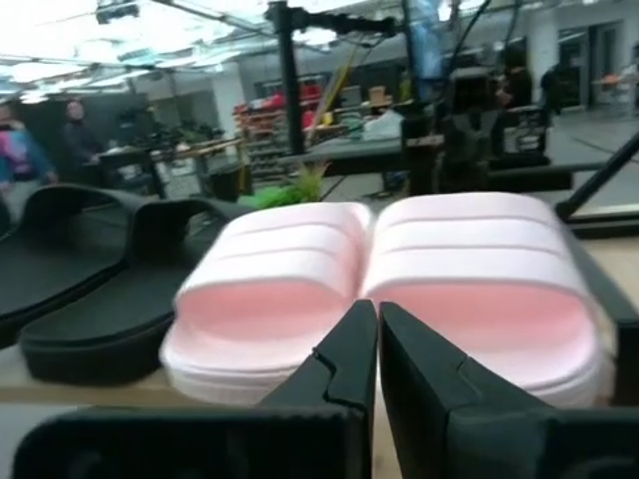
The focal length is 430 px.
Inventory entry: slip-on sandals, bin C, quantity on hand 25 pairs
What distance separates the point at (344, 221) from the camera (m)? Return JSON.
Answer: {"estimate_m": 0.258}
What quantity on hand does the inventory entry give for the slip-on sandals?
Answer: The entry lists 25 pairs on hand.
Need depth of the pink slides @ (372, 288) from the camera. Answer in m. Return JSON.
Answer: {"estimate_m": 0.194}
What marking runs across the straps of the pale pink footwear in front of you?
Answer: Horizontal grooves run across the straps, dividing them into bands.
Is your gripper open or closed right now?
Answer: The gripper is closed, with its two fingers together.
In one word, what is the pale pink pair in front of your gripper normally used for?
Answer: Walking
